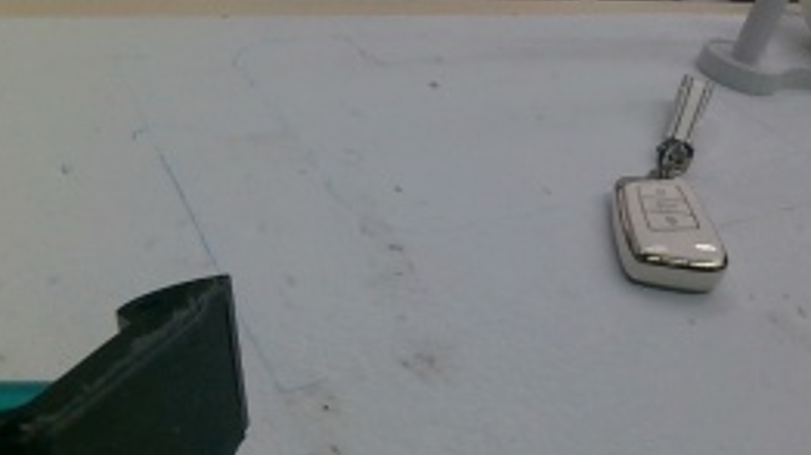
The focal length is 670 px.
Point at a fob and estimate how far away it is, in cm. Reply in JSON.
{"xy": [670, 242], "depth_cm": 26.1}
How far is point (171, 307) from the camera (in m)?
0.078
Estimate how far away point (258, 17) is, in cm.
37.8
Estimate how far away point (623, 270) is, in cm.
26.6
